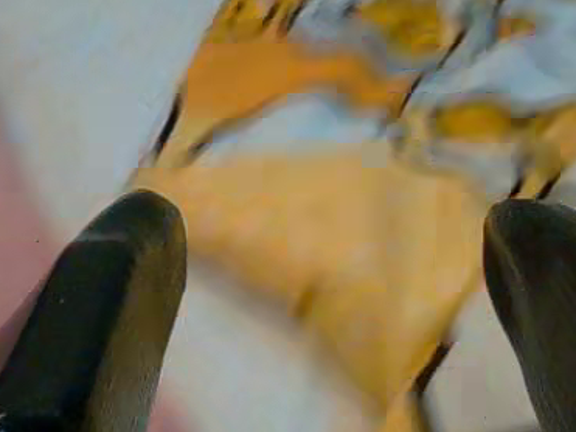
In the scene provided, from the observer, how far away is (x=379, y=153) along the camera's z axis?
0.329m

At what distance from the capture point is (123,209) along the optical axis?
94mm

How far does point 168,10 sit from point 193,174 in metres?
0.267

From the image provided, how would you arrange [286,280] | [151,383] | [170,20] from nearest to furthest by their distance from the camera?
[151,383] → [286,280] → [170,20]

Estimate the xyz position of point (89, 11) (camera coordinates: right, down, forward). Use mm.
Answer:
(-163, -167, 508)

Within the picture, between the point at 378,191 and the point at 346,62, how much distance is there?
0.178m

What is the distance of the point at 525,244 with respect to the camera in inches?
3.69

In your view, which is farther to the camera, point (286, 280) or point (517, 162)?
point (517, 162)

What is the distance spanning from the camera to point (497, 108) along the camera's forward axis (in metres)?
0.410

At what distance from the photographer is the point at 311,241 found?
26.4cm

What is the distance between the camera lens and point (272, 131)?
0.371 metres

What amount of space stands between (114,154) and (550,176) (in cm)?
23.2

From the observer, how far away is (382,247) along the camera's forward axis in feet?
0.860

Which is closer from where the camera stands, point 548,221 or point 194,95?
point 548,221

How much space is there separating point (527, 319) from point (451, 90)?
350 mm

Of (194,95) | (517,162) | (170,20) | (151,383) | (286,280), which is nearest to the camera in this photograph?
(151,383)

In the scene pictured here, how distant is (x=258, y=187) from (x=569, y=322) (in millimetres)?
222

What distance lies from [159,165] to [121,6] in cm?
23.9

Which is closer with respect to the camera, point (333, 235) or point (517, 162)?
point (333, 235)

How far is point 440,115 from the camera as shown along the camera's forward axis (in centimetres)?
38.7

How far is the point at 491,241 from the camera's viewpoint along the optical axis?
0.106m

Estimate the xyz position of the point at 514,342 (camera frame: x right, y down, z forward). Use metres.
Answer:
(0.036, 0.020, 0.103)

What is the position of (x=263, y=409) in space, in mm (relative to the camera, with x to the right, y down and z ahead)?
(-10, 72, 246)
